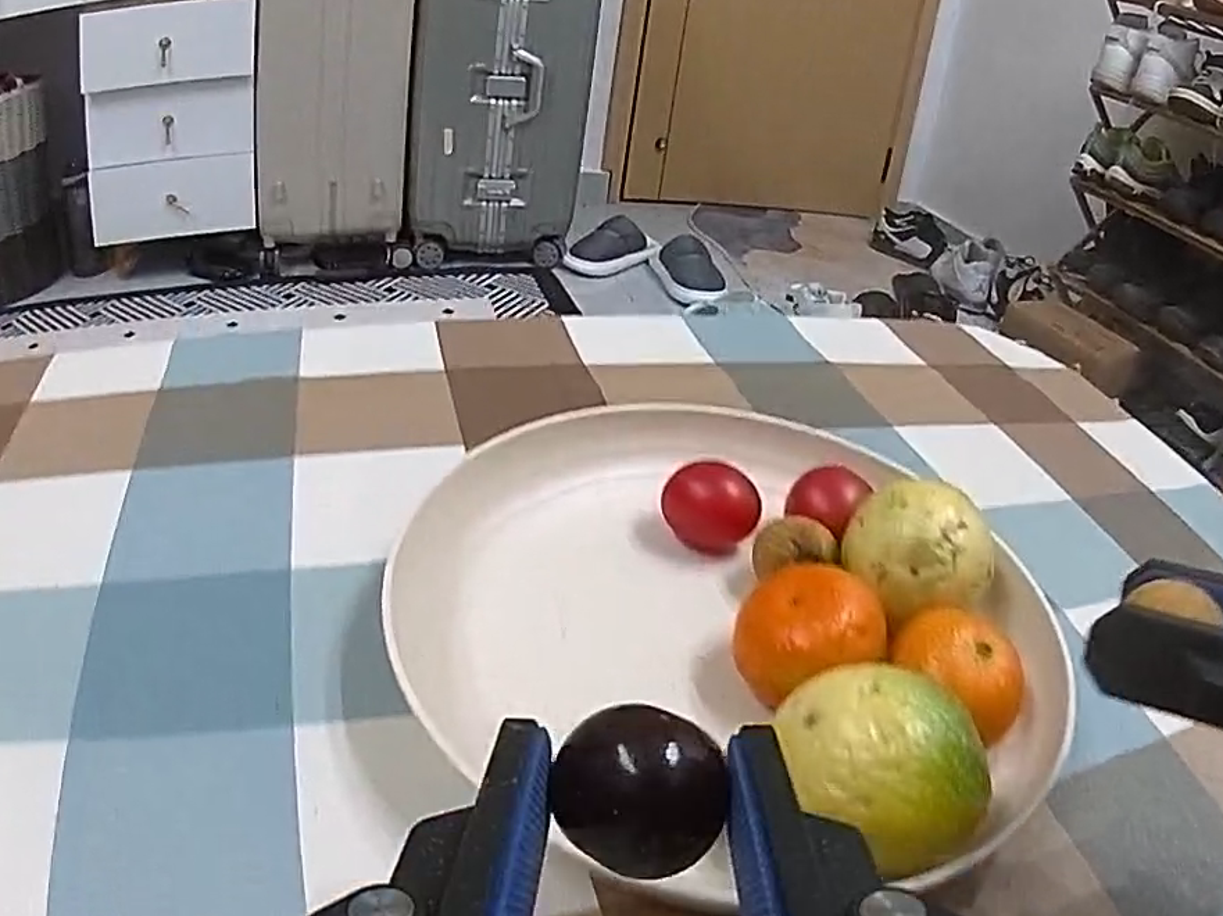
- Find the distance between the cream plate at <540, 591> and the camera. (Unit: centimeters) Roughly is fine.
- Approximately 26 cm.
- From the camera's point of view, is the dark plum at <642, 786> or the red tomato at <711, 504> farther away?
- The red tomato.
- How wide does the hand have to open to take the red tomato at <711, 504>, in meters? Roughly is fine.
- Approximately 0.03 m.
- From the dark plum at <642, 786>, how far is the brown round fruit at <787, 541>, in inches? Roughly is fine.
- Approximately 6 in.
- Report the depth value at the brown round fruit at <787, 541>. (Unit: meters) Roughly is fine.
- Approximately 0.26 m.
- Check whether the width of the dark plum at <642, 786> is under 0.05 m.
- Yes.
